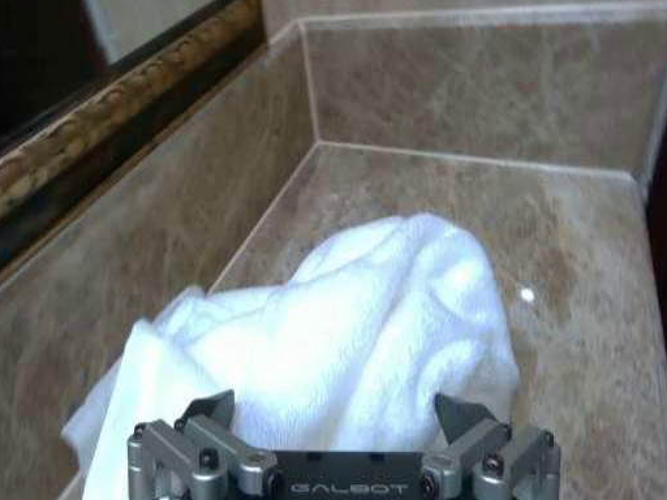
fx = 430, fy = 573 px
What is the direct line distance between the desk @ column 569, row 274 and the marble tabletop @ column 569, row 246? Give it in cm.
Around 2.9 cm
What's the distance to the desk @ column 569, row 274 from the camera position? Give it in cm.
Around 37.5 cm
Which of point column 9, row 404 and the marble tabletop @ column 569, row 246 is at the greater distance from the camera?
The marble tabletop @ column 569, row 246
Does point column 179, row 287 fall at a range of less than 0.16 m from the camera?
Nope
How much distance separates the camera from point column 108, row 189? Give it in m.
Around 0.296 m
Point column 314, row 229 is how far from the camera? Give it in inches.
Around 18.2 in
